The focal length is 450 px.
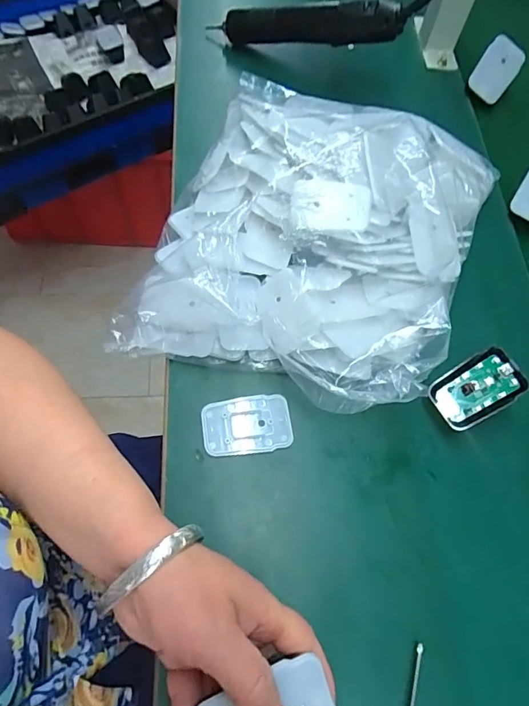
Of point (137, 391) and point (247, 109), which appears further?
point (137, 391)

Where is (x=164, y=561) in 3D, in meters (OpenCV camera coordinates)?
(-0.050, 0.104, 0.226)

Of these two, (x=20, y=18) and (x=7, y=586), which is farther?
(x=20, y=18)

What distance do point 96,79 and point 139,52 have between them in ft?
0.476

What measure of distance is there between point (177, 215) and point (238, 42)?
0.282 m

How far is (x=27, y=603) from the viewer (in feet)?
0.787

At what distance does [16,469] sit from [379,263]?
12.34 inches

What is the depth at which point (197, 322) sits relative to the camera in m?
0.372

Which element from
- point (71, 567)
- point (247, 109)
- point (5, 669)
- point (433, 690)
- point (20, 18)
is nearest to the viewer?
point (5, 669)

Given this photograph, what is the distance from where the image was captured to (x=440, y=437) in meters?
0.375

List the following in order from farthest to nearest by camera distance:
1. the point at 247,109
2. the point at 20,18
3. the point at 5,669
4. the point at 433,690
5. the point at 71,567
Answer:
the point at 20,18 → the point at 247,109 → the point at 71,567 → the point at 433,690 → the point at 5,669

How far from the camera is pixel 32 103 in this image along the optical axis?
868mm

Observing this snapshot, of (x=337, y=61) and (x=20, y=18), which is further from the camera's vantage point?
(x=20, y=18)

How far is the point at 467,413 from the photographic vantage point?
36.4cm

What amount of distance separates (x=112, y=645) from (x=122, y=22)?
111.4 centimetres

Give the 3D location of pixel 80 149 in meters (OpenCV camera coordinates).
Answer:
(-0.337, -0.372, 0.832)

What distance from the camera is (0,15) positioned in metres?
1.023

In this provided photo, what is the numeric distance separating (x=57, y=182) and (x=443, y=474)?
2.764 ft

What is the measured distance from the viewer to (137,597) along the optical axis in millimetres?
224

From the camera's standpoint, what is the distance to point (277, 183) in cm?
39.3

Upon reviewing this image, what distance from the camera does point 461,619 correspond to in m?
0.320

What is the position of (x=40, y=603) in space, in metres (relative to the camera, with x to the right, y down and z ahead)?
(-0.124, 0.138, 0.251)

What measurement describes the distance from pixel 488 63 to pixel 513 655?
0.590 meters
